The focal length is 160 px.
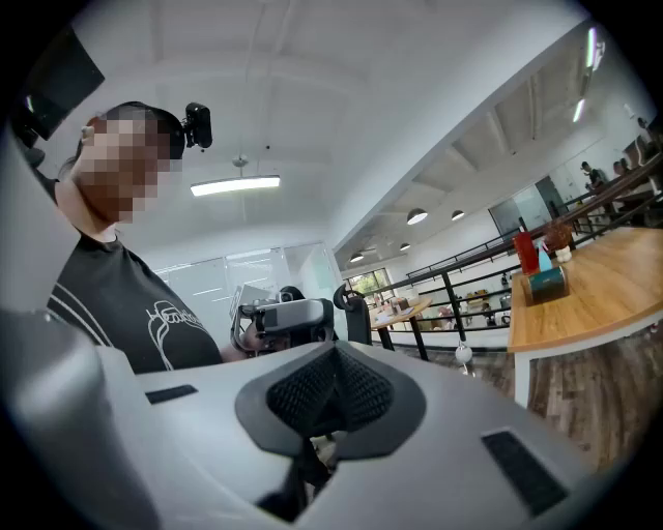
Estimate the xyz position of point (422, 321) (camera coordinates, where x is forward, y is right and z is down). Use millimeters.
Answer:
(1965, 1254, 803)

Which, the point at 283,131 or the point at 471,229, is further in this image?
the point at 471,229

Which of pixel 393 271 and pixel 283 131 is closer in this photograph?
pixel 283 131

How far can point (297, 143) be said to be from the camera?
7.596 ft

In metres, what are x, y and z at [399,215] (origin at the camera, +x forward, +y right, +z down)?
(5.691, 2.579, -1.904)

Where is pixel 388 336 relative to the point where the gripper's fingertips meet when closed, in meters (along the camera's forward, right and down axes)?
(1.731, 0.721, 0.875)

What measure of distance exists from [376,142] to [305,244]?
7.528 feet

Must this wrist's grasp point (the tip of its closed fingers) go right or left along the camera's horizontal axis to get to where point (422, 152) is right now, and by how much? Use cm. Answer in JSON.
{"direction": "right", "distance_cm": 101.2}

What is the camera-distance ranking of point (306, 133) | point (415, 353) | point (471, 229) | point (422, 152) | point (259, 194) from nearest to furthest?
point (422, 152), point (415, 353), point (306, 133), point (259, 194), point (471, 229)

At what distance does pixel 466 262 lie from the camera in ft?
4.324

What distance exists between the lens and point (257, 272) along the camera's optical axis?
274.0cm

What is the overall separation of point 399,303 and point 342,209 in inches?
86.44

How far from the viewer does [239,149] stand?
2021 mm

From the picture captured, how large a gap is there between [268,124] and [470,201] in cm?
718.5

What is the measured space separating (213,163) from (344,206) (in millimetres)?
2491

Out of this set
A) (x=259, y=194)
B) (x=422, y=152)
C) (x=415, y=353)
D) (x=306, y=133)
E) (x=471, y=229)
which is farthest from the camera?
(x=471, y=229)

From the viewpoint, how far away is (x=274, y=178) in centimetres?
194.2

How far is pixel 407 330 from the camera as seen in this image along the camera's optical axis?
2.208 metres

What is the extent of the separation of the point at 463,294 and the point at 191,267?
162.86 inches

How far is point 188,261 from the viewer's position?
2.285 m

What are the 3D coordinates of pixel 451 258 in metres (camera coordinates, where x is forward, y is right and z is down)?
(5.738, 5.013, -0.269)

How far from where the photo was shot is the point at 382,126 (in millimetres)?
1727

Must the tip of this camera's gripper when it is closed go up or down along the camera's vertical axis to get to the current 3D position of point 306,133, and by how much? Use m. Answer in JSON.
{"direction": "up", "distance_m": 2.303}

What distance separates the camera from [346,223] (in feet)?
9.661

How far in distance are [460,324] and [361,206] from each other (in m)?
2.209

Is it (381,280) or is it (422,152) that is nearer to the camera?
(422,152)

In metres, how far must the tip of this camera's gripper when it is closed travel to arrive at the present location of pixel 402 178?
2.177
